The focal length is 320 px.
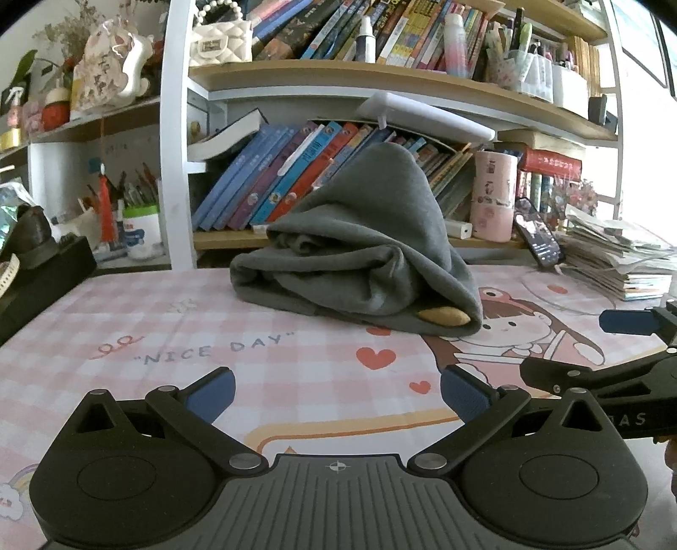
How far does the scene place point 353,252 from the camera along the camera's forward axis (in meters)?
0.301

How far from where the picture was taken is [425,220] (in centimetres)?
33.6

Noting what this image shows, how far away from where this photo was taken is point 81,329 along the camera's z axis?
27.5 cm

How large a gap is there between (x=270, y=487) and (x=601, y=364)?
332mm

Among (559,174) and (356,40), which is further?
(559,174)

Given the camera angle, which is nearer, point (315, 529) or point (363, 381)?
point (315, 529)

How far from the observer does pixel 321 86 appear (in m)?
0.492

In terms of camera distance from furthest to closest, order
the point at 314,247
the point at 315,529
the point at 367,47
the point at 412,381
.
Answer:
1. the point at 367,47
2. the point at 314,247
3. the point at 412,381
4. the point at 315,529

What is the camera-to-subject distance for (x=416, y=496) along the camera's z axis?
48 mm

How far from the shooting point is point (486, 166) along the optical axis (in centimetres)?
48.2

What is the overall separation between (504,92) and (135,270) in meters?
0.756

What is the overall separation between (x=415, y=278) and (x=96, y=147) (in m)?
0.875

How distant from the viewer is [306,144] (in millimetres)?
497

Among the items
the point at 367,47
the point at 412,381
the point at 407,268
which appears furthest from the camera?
the point at 367,47

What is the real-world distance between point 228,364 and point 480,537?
0.242 m

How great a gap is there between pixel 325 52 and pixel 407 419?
566 mm

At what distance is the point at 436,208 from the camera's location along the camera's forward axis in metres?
0.349

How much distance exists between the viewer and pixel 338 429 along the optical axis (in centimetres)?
18.7

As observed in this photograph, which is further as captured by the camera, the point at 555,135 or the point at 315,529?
the point at 555,135

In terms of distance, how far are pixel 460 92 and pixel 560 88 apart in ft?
0.721

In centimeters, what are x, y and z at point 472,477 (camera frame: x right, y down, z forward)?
(2.6, 3.6, 5.0)

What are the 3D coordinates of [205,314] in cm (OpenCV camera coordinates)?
(-14.9, 2.4, 32.8)

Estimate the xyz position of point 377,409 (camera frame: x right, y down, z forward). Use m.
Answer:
(0.026, 0.080, 0.205)
